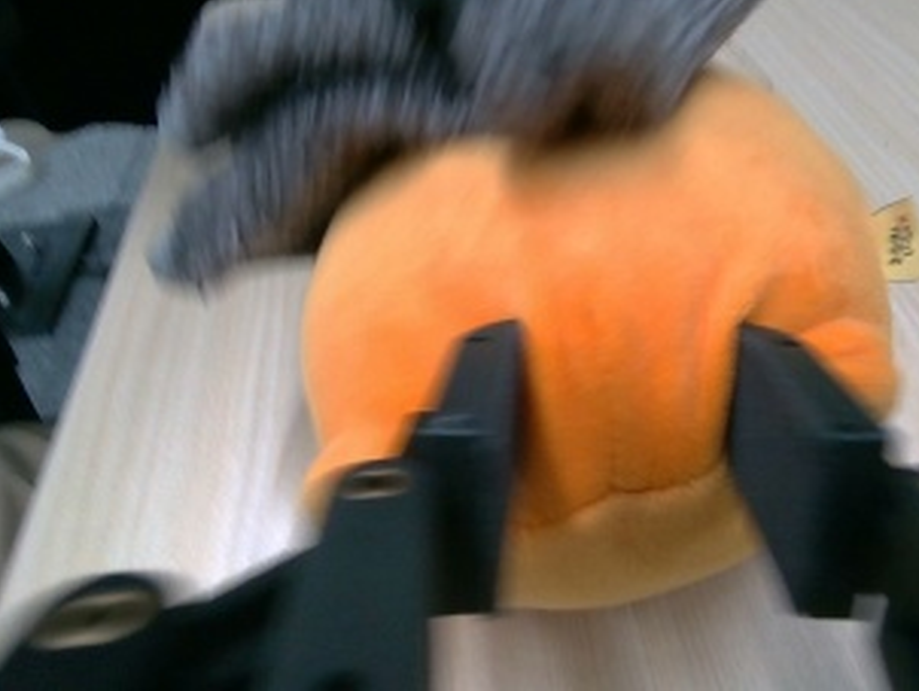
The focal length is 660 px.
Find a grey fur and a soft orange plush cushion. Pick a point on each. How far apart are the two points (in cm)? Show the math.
Grey fur: at (585, 44), depth ≈ 9.6 cm
Soft orange plush cushion: at (674, 232), depth ≈ 9.6 cm
Difference in the image plane ≈ 3.0 cm
Depth difference = 9.6 - 9.6 = 0.0 cm
Straight-line distance = √(difference in the image plane² + depth difference²) = √(3.0² + 0.0²) = 3.0 cm
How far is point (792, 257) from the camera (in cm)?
9.6
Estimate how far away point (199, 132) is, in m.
0.12
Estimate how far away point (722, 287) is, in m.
0.09
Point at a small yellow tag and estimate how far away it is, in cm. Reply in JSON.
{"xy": [899, 226], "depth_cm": 25.5}
